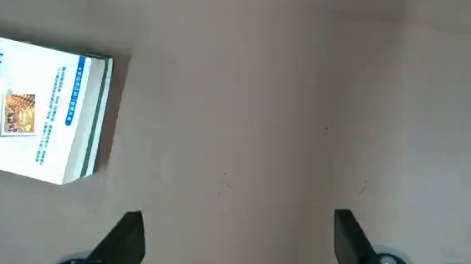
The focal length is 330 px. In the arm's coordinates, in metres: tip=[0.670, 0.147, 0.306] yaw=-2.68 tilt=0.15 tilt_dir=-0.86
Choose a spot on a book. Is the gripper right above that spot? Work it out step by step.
Book: pixel (49, 93)
Spot straight below the gripper: (262, 144)
Error right in the picture ≈ -0.272 m
Error up in the picture ≈ 0.074 m
Picture right, in the arm's axes = (cos(yaw), sin(yaw)) = (cos(-2.68), sin(-2.68)) = (-0.895, -0.445)
Picture up, in the arm's axes = (-sin(yaw), cos(yaw)) = (0.445, -0.895)
Move = error right * picture right + error up * picture up = -0.272 * (-0.895, -0.445) + 0.074 * (0.445, -0.895) = (0.276, 0.055) m
Target = tip + move = (0.670, 0.147) + (0.276, 0.055) = (0.946, 0.202) m
Distance to move = sqrt(0.276^2 + 0.055^2) = 0.281 m
Lined up (within 0.02 m)? 0.281 >= 0.02, so no
